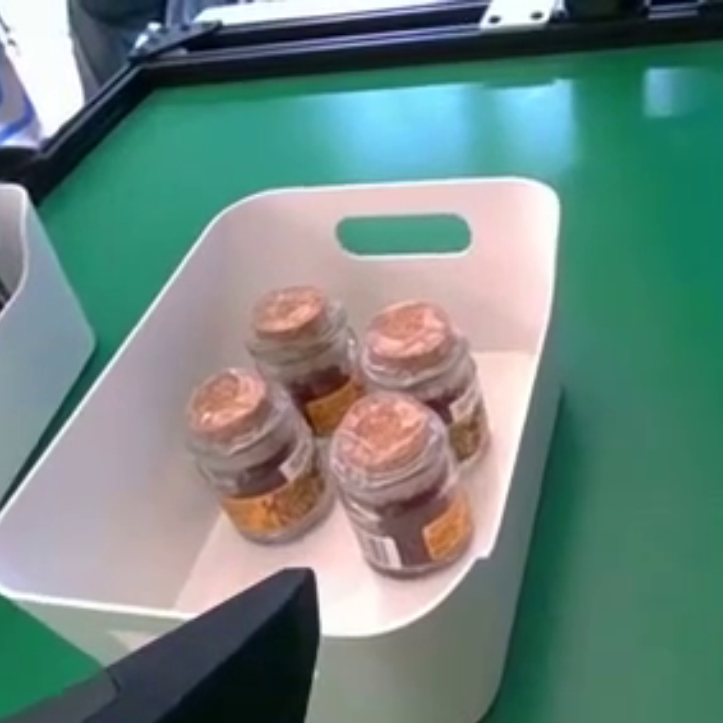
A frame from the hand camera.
is the jar @ (402, 494) thinner than 2 cm across
no
What's the camera depth reading for the white tray @ (118, 553)? Use cm. Roughly is fine. Number only.
28
The jar @ (402, 494), length end to end? Use cm. Roughly is fine. Number only.
6
